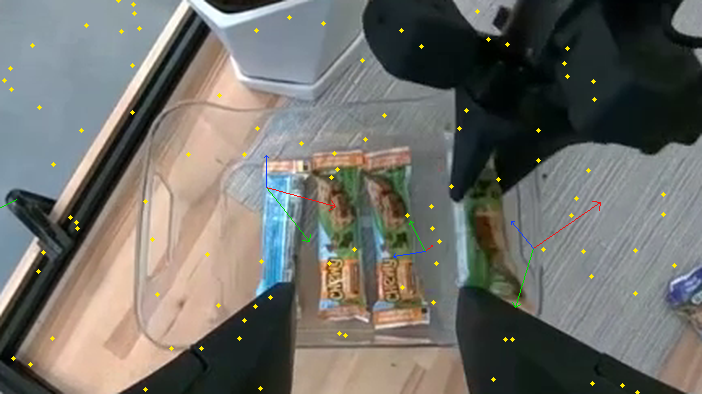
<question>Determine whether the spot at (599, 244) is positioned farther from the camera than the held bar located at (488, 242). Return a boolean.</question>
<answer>True</answer>
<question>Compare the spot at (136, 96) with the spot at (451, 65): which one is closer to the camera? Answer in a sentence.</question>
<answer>Looking at the spot at (136, 96) and the spot at (451, 65), the camera sits closer to the spot at (451, 65).</answer>
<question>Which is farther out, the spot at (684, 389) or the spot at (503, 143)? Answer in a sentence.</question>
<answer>Depth comparison of the spot at (684, 389) and the spot at (503, 143): the farther is the spot at (684, 389).</answer>
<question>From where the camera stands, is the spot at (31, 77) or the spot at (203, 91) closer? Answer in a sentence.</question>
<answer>Of the spot at (31, 77) and the spot at (203, 91), the lower depth value goes to the spot at (203, 91).</answer>
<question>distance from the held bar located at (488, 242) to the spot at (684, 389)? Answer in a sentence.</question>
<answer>The held bar located at (488, 242) and the spot at (684, 389) sit about 20.6 cm from each other.</answer>
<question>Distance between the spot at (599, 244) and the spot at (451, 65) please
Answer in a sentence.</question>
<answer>The actual distance between the spot at (599, 244) and the spot at (451, 65) is close to 24.0 cm.</answer>
